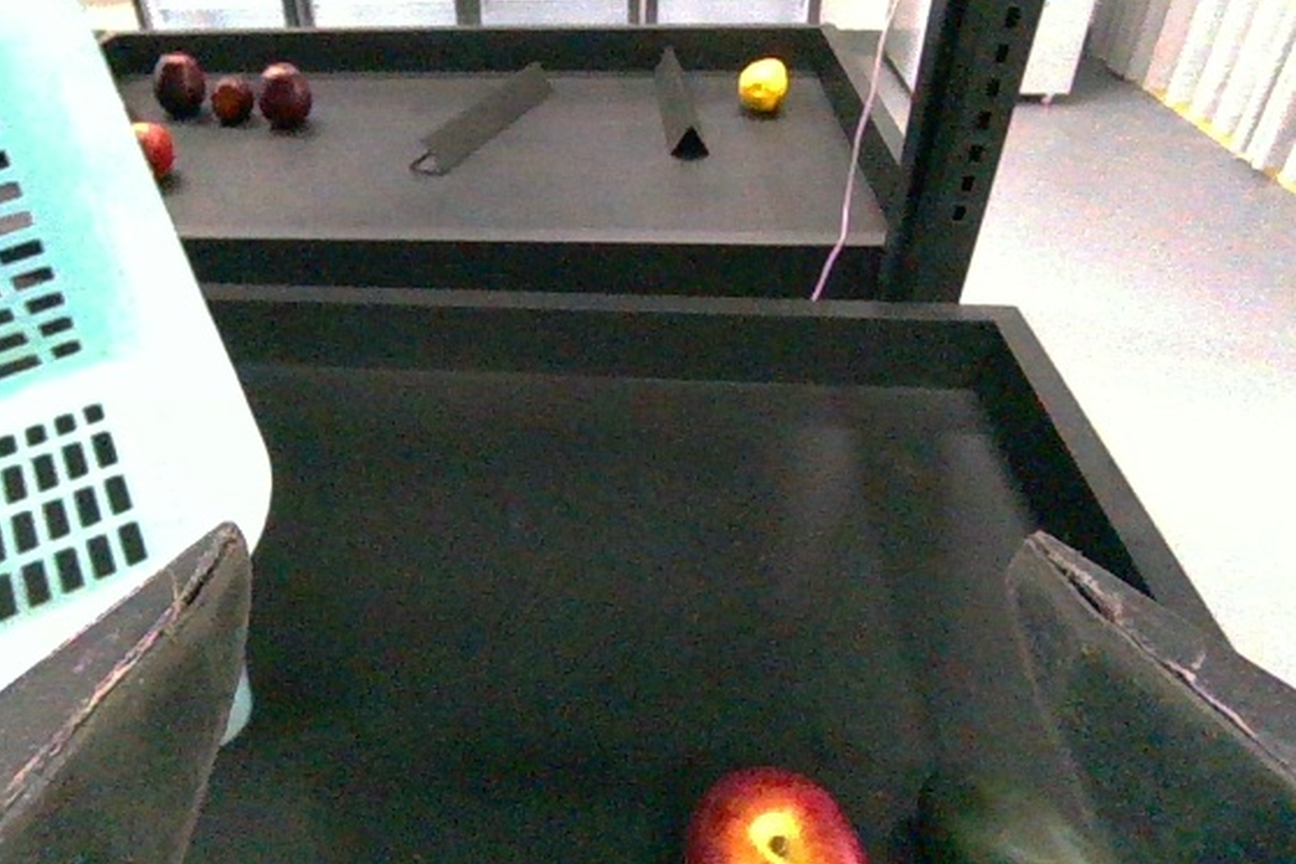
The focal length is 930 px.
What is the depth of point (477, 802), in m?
0.477
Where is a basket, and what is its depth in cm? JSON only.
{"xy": [33, 426], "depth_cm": 44.4}
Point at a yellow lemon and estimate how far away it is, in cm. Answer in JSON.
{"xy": [762, 82], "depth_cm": 126.8}
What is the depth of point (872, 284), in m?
0.833
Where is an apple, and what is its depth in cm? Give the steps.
Position in the image: (772, 837)
Edge pixels: (688, 833), (853, 833)
Size in pixels = 853 − 688 = 165 px
Physical size ≈ 7.3 cm
Distance from the camera = focal length × physical size ÷ size in pixels = 930 × 7.3 ÷ 165 = 41.1 cm
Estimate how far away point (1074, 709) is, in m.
0.089
